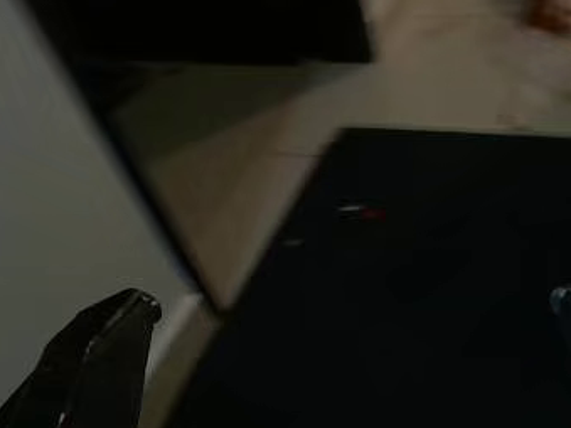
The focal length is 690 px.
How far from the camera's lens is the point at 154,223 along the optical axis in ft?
3.35

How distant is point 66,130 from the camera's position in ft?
2.94

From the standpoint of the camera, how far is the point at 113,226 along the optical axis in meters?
0.97

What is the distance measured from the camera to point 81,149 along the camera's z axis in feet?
3.00

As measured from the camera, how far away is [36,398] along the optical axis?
78 mm

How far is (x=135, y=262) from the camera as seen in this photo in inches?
39.87

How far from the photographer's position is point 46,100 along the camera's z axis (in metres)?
0.87

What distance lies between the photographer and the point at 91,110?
0.91 metres

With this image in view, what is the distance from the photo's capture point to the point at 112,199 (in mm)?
964
